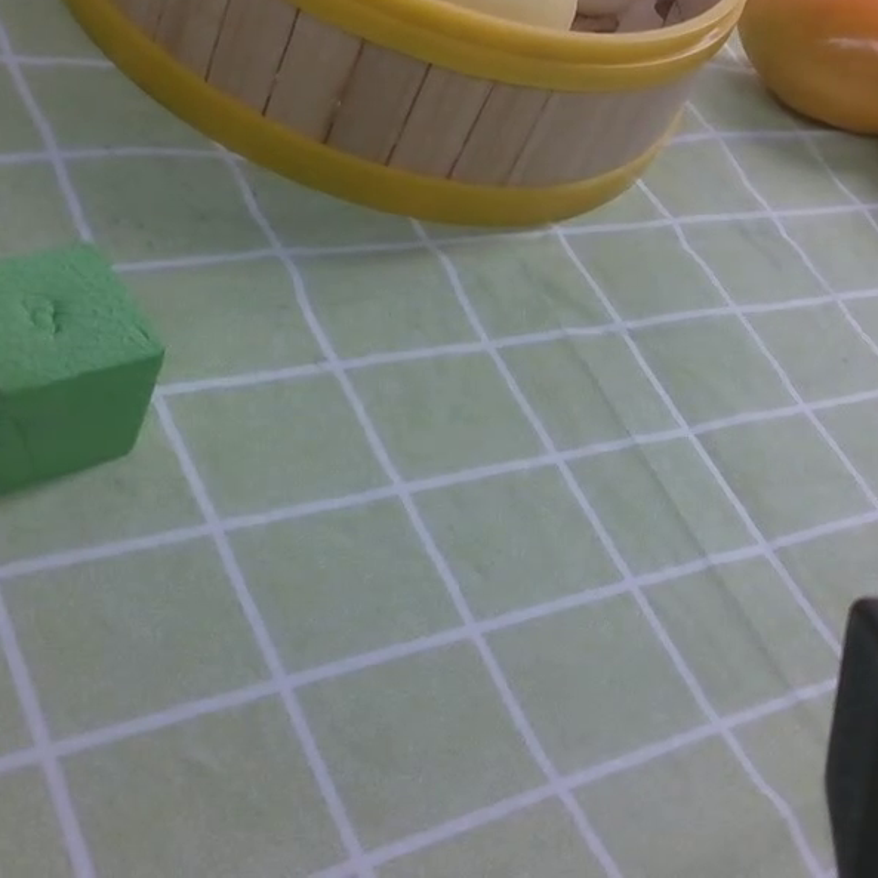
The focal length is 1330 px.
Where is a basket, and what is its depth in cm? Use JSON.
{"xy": [455, 117], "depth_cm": 37.3}
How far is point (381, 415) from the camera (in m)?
0.350
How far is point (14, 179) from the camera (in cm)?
35.5
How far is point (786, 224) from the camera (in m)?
0.508
